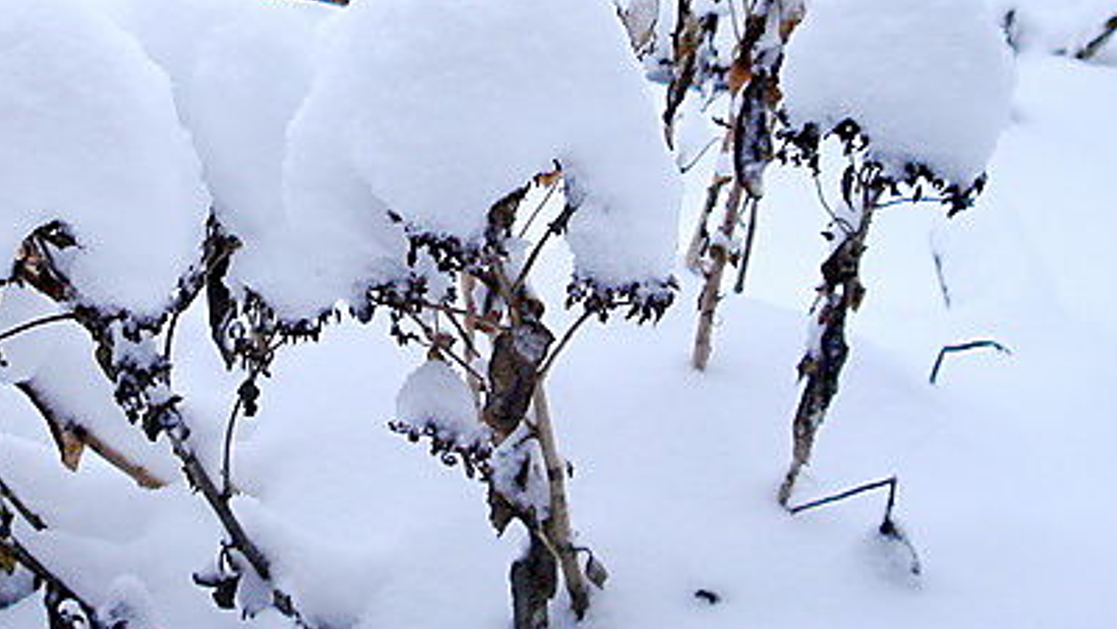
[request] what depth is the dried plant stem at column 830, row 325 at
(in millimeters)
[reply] 1426 mm.
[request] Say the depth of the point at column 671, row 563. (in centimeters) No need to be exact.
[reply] 141 cm.
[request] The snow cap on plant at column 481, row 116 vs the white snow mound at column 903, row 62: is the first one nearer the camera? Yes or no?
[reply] Yes.
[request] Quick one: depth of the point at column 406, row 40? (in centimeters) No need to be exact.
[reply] 113 cm.
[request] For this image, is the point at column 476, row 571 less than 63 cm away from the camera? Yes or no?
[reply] No.
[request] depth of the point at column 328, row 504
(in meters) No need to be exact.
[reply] 1.48 m.
